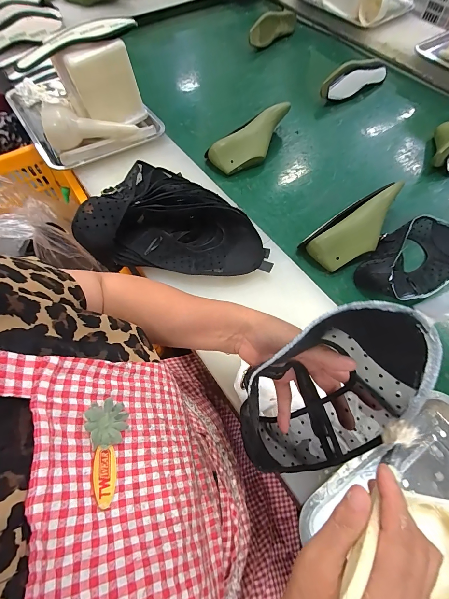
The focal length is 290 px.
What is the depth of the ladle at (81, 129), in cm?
67.3
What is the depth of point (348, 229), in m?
0.558
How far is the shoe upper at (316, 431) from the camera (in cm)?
28.9
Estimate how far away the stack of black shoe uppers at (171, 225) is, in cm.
53.9
